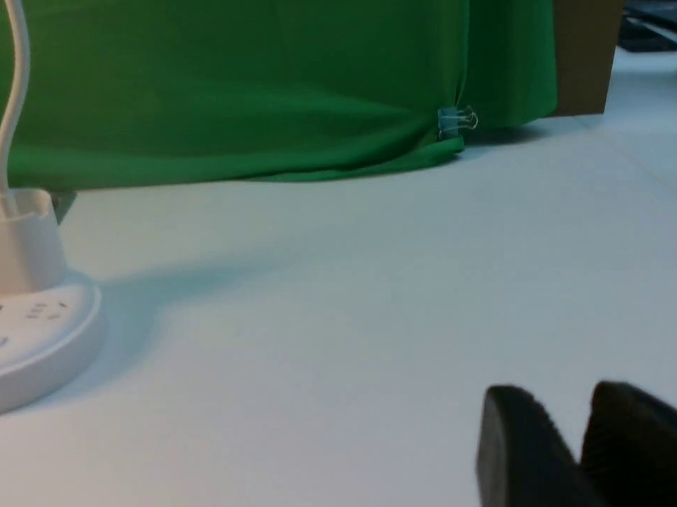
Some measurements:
more remote of the point at <654, 299> and the point at <131, 477>: point at <654, 299>
camera range to the point at <580, 472> (m): 0.091
estimated 3D distance, the point at <580, 472> to the point at <572, 344> (m): 0.332
depth at the point at <338, 174> (m): 0.647
the point at <572, 344> distance from viewpoint (m): 0.403
depth at the point at <214, 471> (m): 0.318
the point at <197, 357> to the point at <214, 471> straight line (m): 0.096
